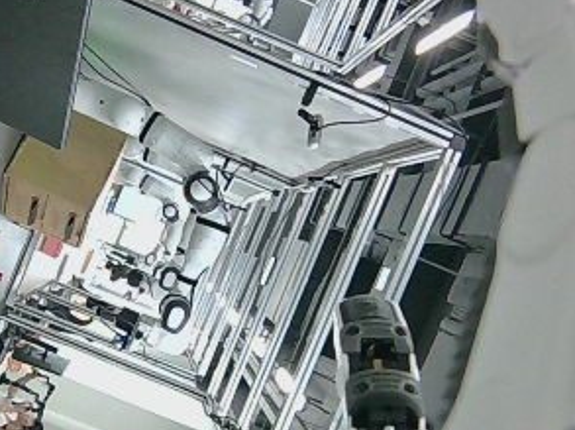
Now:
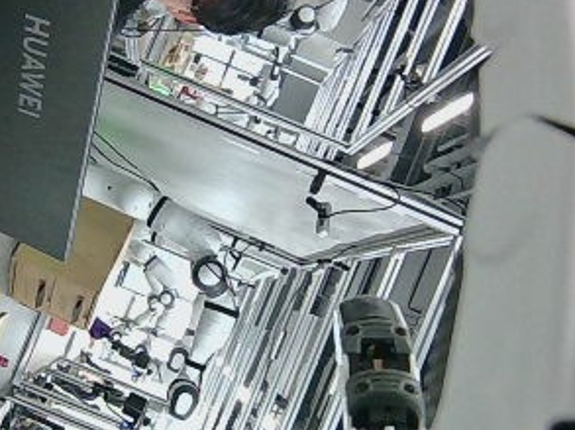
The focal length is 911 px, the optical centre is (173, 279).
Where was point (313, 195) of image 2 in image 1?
[304, 107]
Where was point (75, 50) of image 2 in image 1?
out of view
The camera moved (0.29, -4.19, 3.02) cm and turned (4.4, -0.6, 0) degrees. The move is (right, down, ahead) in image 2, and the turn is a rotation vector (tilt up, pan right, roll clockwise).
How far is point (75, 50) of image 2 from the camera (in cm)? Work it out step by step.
Same point in image 1: out of view, so can't triangulate
Depth ≈ 64.4 cm
